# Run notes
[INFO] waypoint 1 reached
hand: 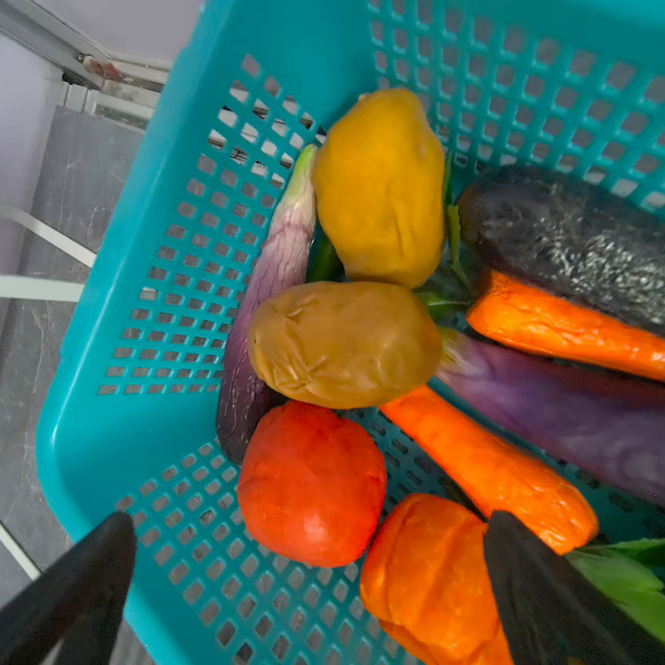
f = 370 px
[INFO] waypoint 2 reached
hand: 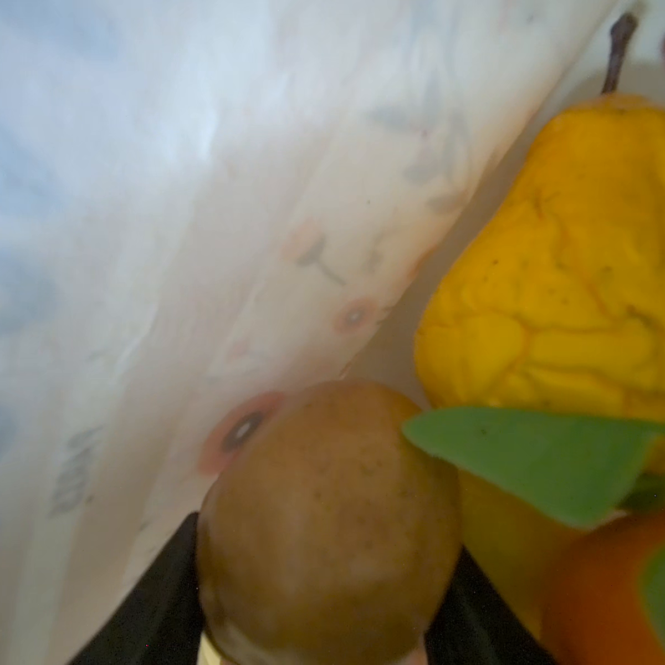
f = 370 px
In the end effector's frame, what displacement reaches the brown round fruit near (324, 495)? Right by 0.4 cm / up by 3.1 cm / back by 1.5 cm
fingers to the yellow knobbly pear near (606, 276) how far 8.4 cm
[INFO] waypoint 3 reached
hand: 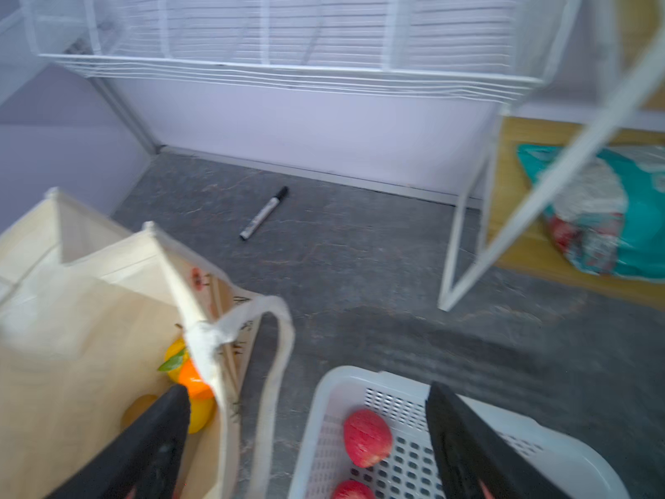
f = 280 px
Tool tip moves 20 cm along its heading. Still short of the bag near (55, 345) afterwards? No
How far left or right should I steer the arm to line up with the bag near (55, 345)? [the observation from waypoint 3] Left by 25.4 cm
